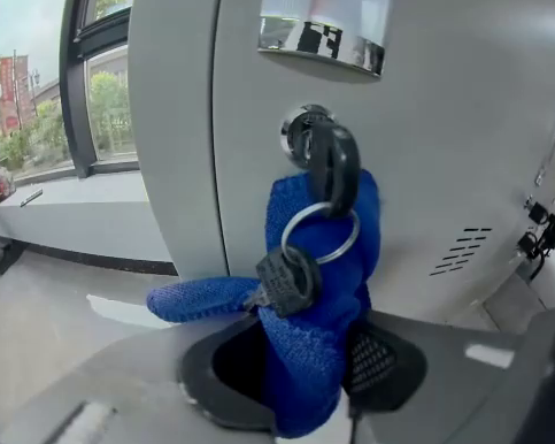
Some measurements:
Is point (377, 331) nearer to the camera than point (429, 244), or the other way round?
Point (377, 331), by the look of it.
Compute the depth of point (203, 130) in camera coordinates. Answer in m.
Around 0.065 metres.
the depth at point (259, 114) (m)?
Its depth is about 0.061 metres.
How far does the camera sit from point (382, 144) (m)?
That's 0.067 metres.
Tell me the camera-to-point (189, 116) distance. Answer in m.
Estimated at 0.062 metres.
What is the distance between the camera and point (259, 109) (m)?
It's about 0.060 metres away.
